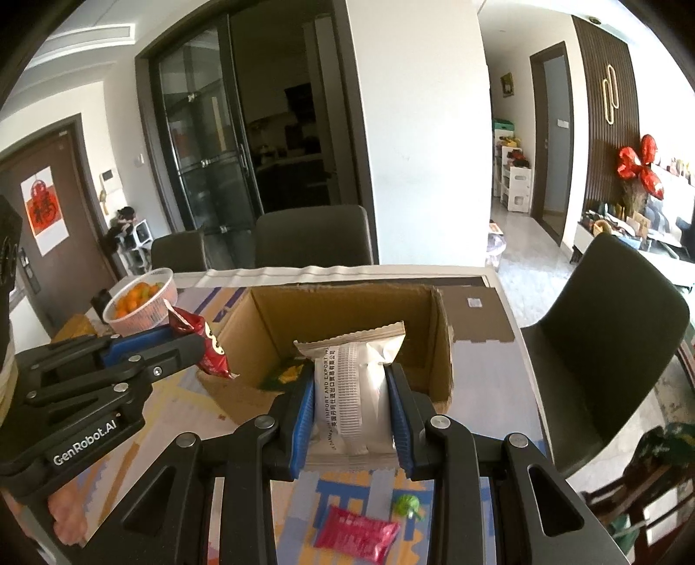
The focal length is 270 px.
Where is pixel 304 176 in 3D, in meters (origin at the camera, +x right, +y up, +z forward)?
(-0.585, 1.517, 3.033)

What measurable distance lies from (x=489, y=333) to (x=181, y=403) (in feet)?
1.75

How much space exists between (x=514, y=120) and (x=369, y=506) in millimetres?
4170

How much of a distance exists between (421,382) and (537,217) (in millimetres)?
3426

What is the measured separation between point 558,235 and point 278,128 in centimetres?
362.8

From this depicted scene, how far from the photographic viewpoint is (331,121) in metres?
1.24

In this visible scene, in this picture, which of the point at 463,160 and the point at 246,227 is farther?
the point at 246,227

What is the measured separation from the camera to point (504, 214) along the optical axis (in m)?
2.77

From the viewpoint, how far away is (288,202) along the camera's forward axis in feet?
10.65

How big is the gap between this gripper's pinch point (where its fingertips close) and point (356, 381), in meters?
0.03

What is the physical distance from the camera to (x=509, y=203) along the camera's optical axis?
2790 millimetres

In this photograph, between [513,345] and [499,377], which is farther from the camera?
[513,345]

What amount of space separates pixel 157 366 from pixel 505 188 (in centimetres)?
374.2

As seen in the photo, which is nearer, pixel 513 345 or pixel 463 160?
pixel 513 345

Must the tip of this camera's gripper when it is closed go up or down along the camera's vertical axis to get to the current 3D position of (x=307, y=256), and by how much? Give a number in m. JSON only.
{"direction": "up", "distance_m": 0.161}

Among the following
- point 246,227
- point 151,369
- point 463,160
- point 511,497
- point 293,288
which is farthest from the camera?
point 246,227

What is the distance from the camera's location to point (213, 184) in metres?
1.52

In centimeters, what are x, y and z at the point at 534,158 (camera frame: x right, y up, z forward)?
(215.3, 165.6, 228.6)

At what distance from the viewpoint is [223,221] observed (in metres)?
1.69

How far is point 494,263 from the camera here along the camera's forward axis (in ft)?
5.62

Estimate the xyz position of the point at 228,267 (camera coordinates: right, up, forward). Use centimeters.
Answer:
(-95.3, 24.5, 191.8)

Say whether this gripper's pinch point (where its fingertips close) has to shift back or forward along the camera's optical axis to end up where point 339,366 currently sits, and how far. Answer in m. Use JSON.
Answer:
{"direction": "back", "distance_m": 0.028}

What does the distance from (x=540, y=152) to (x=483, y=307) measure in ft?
10.34

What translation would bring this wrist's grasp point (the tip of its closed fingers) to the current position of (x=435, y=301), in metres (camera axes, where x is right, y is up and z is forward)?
(0.087, 0.034, 0.142)

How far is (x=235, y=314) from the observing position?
29.0cm

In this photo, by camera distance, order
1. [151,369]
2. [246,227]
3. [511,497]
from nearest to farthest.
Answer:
[511,497] < [151,369] < [246,227]

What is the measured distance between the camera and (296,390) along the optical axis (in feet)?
0.30
